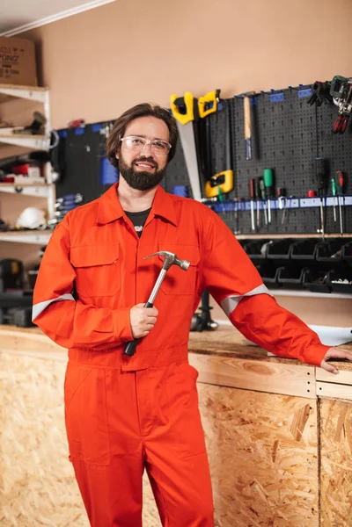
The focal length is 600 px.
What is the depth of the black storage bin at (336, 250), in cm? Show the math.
Edges: (316, 250), (351, 250)
Actual size parallel to the image plane ≈ 16.0 cm
Size in the image = 351 - 316 = 35 px
Distance from the camera = focal length * actual size / size in the image = 600 * 16.0 / 35 = 274.3 cm
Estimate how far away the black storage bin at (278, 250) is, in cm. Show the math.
Edges: (266, 258), (293, 241)
Actual size parallel to the image plane ≈ 15.0 cm
Size in the image = sqrt((293 - 266)^2 + (258 - 241)^2) = 32 px
Distance from the camera = focal length * actual size / size in the image = 600 * 15.0 / 32 = 281.2 cm
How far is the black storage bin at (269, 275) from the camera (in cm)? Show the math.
Edges: (267, 261), (267, 287)
Actual size parallel to the image plane ≈ 12.4 cm
Size in the image = 287 - 261 = 26 px
Distance from the camera = focal length * actual size / size in the image = 600 * 12.4 / 26 = 286.2 cm
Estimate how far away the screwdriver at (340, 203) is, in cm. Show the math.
Edges: (339, 170), (342, 233)
Actual size parallel to the image plane ≈ 30.7 cm
Size in the image = sqrt((342 - 339)^2 + (233 - 170)^2) = 63 px
Distance from the camera = focal length * actual size / size in the image = 600 * 30.7 / 63 = 292.4 cm
